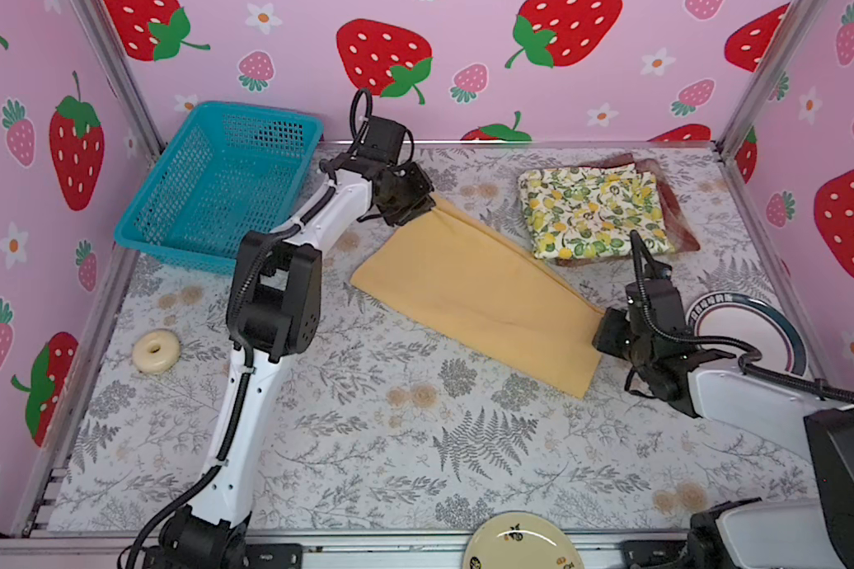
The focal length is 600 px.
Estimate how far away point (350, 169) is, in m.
0.827
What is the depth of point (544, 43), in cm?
109.7
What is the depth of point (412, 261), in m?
1.028
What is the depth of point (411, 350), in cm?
95.8
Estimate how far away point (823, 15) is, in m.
1.002
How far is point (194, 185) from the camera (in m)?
1.155
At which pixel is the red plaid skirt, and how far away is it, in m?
(681, 237), 1.074 m
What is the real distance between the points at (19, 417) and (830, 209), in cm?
127.9
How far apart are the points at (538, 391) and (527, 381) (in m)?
0.021
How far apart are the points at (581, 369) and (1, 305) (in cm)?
83.4
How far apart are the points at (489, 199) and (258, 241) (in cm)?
59.0
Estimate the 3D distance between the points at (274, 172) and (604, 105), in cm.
67.4
